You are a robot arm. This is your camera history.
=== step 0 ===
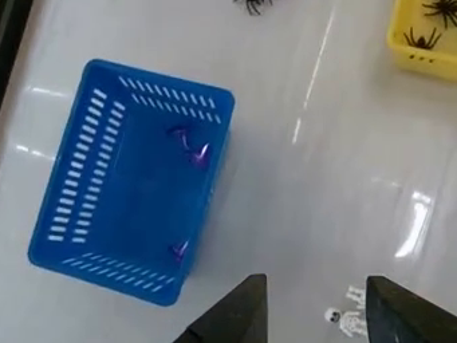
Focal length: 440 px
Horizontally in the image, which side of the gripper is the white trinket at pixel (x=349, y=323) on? Right.
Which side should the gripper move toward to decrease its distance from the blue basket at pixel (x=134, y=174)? Left.
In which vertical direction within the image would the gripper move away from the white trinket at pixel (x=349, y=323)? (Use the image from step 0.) Up.
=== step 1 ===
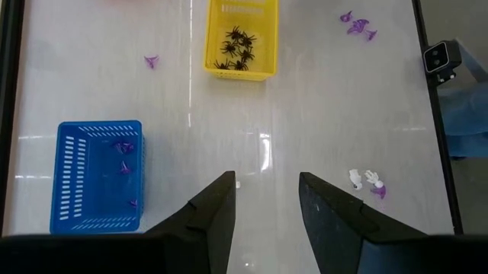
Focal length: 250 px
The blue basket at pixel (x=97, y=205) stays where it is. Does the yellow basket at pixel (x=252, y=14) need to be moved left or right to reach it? Left.
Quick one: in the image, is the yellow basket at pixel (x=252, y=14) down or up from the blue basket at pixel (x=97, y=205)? Up.
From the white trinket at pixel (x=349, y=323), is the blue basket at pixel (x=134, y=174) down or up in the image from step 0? Up.
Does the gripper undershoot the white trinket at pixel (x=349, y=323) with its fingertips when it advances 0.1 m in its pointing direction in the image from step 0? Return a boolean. True
